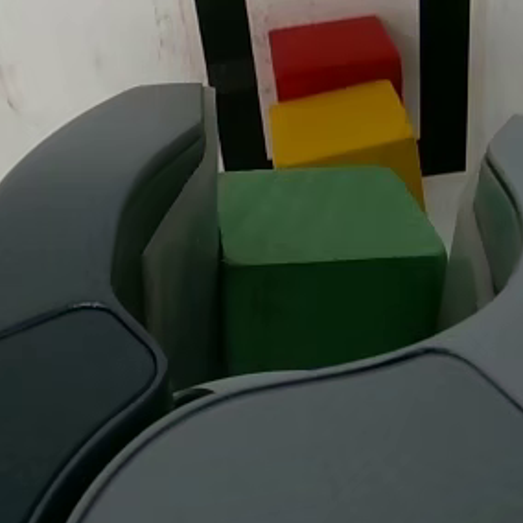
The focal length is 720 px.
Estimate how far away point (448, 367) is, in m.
0.064
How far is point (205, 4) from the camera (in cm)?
25.8
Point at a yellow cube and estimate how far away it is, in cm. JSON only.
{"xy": [356, 126], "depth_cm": 21.5}
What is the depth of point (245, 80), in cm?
27.3
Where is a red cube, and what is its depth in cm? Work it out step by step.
Position in the image: (319, 58)
Opposite edges: (273, 59), (398, 57)
Apparent size = sqrt((398 - 273)^2 + (59 - 57)^2) = 125 px
Real size: about 4.1 cm
Distance from the camera = focal length * real size / apparent size = 720 * 4.1 / 125 = 23.6 cm
